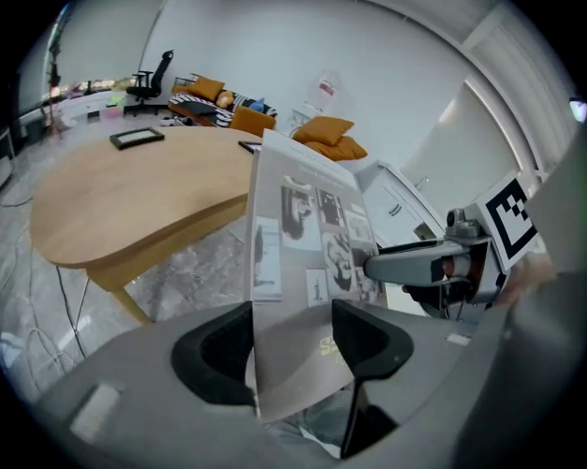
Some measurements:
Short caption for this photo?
Robot grippers in a bright room
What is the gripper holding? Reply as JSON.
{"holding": "gray book or magazine with photos on its cover"}
For this image, is the point at (277, 114) less than 27 inches away from the camera?
No
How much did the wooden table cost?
Can't tell from the photo
